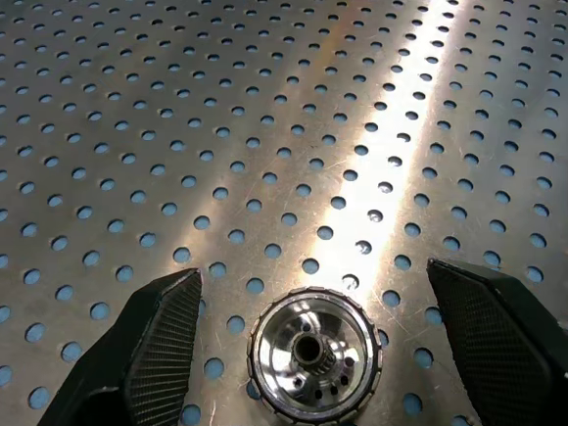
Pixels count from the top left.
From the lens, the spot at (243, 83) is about 18.3 centimeters away.
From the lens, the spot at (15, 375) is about 11.4 centimeters away.
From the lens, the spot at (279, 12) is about 21.4 centimeters away.
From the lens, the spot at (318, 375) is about 10.7 centimeters away.
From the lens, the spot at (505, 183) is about 15.2 centimeters away.
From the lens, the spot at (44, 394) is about 11.1 centimeters away.
